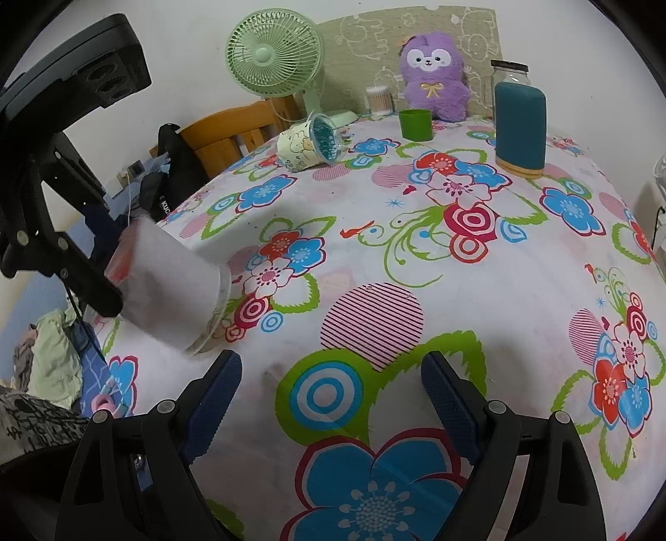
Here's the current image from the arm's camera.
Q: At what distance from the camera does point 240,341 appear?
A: about 0.158 meters
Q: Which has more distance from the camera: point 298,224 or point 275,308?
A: point 298,224
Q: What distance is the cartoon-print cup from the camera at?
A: about 0.285 meters
